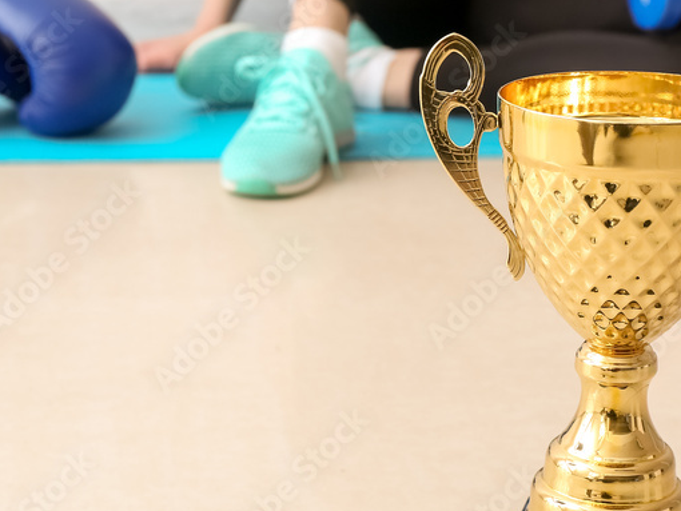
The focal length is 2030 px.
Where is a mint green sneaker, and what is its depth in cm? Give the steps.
Position in the image: (290, 128)
Edges: (246, 195), (331, 66)
Apparent size = √((331 - 246)² + (195 - 66)²) = 154 px
True size ≈ 14.0 cm
Distance = focal length · true size / apparent size = 2030 · 14.0 / 154 = 184.5 cm
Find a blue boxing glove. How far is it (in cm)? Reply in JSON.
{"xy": [32, 23], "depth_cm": 190.2}
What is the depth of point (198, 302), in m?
1.552
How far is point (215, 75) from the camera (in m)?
2.085
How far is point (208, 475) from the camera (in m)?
1.315
